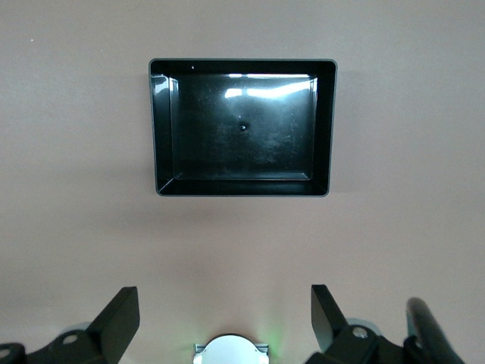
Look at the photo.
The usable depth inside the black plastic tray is 8.7 cm.
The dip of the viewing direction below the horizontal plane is 78 degrees.
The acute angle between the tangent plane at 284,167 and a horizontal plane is 0 degrees.
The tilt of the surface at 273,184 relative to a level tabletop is 85 degrees.
